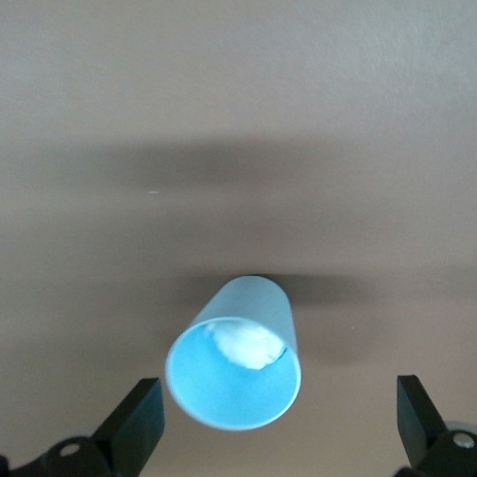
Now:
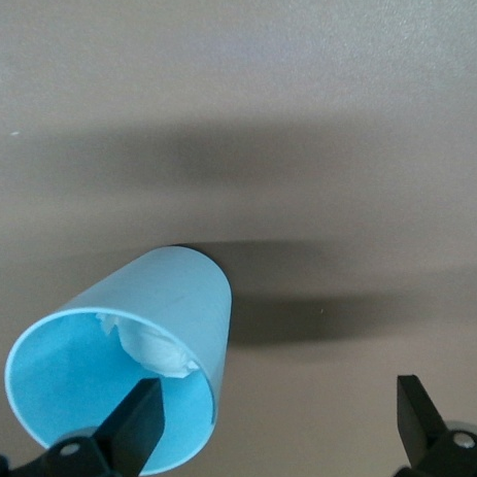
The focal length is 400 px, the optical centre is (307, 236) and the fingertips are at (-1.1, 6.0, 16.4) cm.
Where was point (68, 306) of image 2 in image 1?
[197, 321]
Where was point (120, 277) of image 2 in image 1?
[221, 298]
